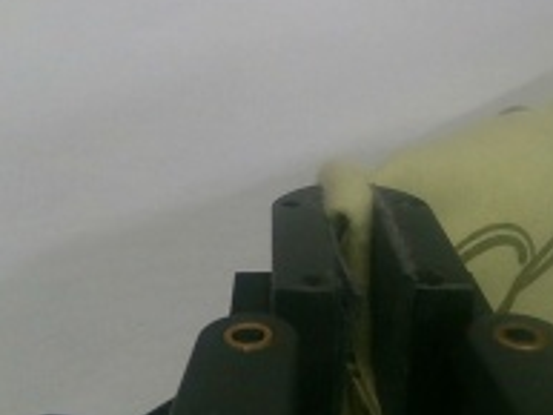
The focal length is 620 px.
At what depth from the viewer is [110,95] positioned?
0.674 ft

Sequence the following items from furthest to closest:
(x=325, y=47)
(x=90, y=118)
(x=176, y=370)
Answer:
(x=325, y=47)
(x=90, y=118)
(x=176, y=370)

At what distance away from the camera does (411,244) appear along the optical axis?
0.090m

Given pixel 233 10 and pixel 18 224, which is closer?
pixel 18 224

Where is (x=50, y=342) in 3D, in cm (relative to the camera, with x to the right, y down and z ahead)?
(-5.8, 3.4, 15.8)

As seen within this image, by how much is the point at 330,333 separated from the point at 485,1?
227 mm

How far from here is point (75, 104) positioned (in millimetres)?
201

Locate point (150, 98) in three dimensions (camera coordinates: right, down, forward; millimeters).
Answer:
(-42, -36, 208)

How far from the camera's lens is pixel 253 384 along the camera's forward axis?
0.066 metres

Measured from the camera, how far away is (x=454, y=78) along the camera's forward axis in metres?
0.235

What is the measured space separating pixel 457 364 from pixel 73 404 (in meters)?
0.107

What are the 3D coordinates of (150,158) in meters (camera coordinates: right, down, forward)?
(-0.039, -0.015, 0.194)

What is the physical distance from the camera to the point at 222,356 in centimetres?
7.1

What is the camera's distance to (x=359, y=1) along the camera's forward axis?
0.253m

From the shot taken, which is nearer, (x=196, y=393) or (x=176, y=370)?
(x=196, y=393)

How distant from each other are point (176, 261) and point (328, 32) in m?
0.114

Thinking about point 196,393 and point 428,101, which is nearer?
point 196,393

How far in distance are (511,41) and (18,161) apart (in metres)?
0.193

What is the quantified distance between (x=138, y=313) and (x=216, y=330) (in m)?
0.095

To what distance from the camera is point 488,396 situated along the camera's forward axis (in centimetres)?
6.7

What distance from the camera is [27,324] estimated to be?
159 mm

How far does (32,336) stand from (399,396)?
109 millimetres

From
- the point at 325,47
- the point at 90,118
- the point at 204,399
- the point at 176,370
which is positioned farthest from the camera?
the point at 325,47
